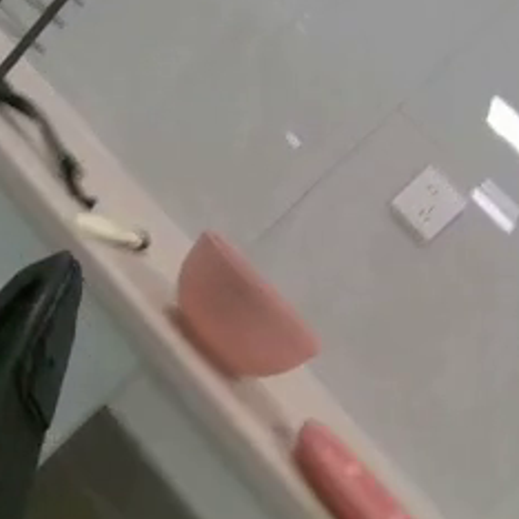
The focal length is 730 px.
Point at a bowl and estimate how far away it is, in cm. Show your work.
Pixel: (242, 324)
Opposite edges: (184, 263), (285, 369)
Apparent size = √((285 - 184)² + (369 - 263)²) = 146 px
True size ≈ 11.9 cm
Depth = focal length × true size / apparent size = 730 × 11.9 / 146 = 59.5 cm
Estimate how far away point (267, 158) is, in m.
1.178
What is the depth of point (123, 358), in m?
0.529
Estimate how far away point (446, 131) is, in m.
1.120
